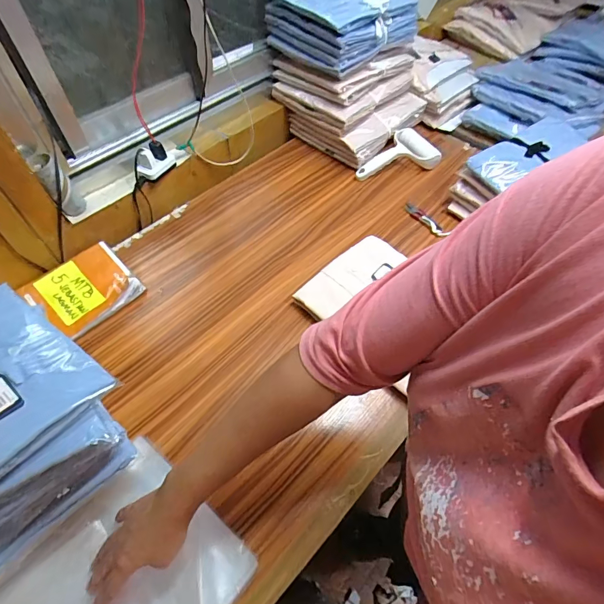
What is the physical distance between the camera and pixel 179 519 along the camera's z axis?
1.272 ft

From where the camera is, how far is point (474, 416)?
10.36 inches

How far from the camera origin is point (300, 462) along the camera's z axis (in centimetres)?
53.3

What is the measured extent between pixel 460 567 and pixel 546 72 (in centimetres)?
132.7

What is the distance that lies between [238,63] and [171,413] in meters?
0.717

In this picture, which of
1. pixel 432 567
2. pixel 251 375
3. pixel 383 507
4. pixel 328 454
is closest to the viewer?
pixel 432 567

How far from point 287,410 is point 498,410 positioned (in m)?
0.187

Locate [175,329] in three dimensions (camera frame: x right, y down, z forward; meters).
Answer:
(-0.212, 0.046, 0.646)

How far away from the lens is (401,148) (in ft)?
2.887

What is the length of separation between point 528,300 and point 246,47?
2.760ft

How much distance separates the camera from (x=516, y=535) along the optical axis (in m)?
0.226

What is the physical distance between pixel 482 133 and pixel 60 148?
2.999 ft

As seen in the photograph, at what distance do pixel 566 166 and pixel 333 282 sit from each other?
0.451 meters

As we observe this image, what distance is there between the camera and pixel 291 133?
94.1 centimetres

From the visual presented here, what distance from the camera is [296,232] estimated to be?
0.772m

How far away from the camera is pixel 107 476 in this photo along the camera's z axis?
1.465 ft

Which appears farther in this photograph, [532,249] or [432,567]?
[432,567]

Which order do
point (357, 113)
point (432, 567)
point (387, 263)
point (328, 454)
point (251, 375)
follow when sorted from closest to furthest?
point (432, 567) → point (328, 454) → point (251, 375) → point (387, 263) → point (357, 113)

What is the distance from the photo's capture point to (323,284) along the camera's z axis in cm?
66.1

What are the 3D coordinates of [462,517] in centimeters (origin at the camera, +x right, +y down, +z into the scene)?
(10.7, 14.4, 25.7)

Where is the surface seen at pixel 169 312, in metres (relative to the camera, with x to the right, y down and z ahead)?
(-0.227, 0.017, 0.661)

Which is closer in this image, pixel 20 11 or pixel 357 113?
pixel 20 11

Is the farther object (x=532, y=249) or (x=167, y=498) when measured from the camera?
(x=167, y=498)
